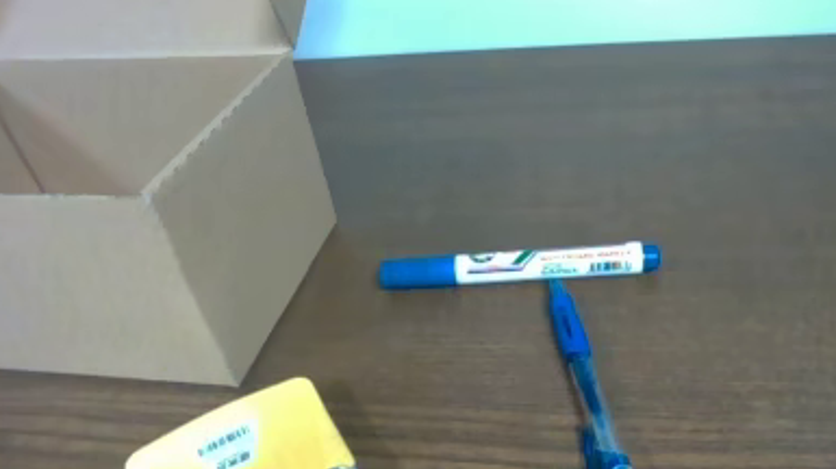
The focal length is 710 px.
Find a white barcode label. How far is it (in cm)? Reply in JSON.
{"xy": [226, 452], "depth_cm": 27.5}
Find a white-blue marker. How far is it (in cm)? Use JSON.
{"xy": [628, 257], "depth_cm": 34.7}
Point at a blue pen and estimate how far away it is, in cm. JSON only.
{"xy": [609, 463], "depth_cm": 26.4}
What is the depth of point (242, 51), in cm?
34.7
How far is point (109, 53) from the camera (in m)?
0.360
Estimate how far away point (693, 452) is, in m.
0.277
